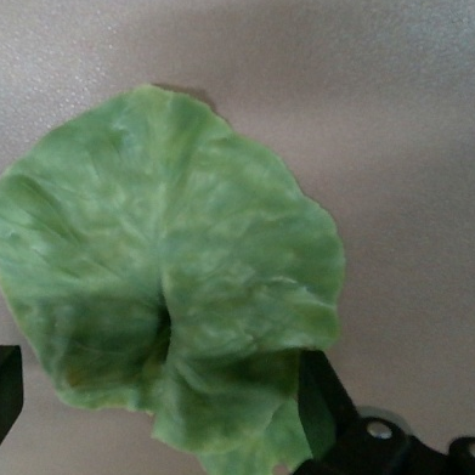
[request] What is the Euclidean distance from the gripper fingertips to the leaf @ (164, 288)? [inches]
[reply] 1.6 in
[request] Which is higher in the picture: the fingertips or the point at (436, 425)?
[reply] the fingertips
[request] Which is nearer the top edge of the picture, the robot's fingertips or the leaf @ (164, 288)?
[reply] the leaf @ (164, 288)
